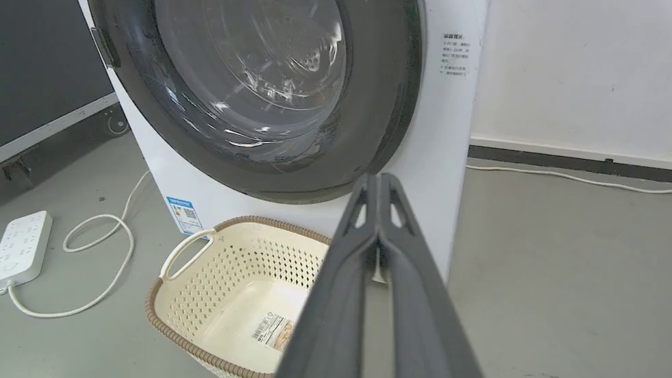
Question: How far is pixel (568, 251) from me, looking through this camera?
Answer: about 707 mm

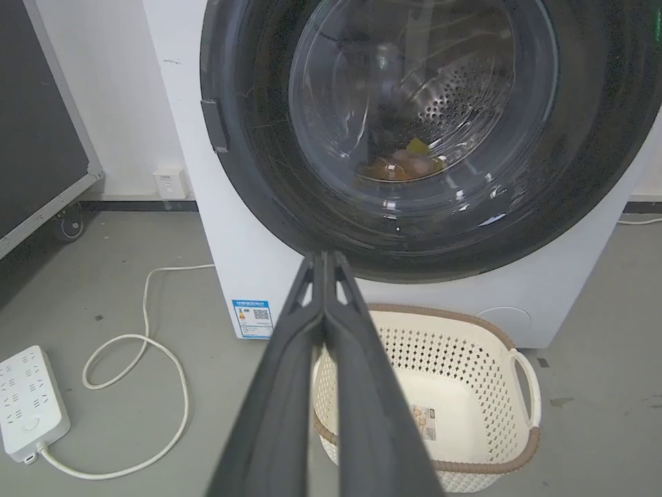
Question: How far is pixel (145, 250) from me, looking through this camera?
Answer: about 1032 mm

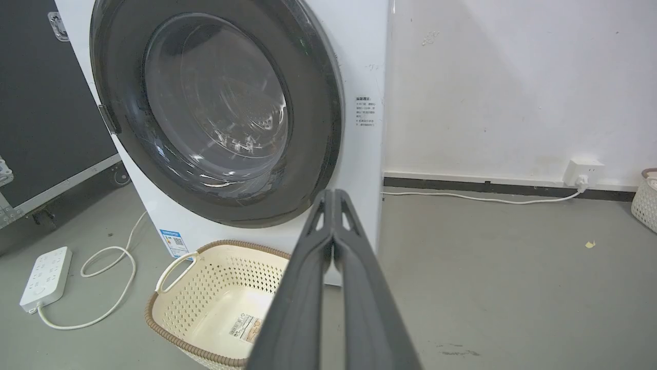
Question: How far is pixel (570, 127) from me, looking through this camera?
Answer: about 817 mm

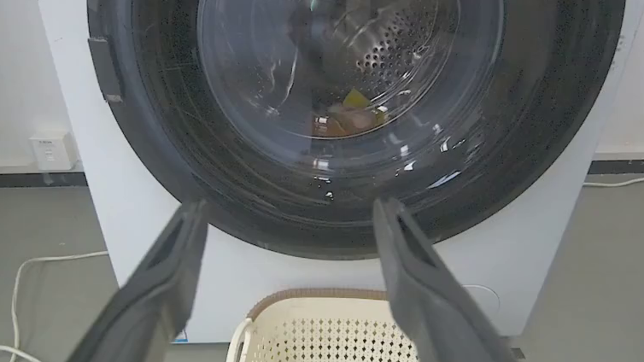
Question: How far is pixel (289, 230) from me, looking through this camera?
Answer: about 500 mm

